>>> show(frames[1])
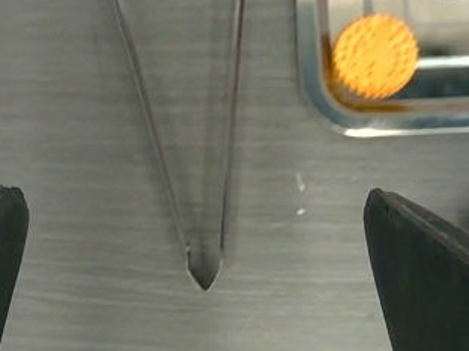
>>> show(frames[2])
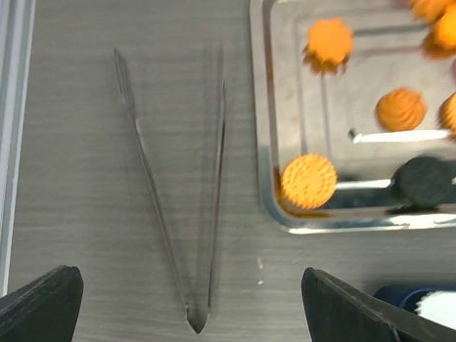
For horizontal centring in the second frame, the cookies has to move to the left.
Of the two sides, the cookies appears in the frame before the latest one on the right.
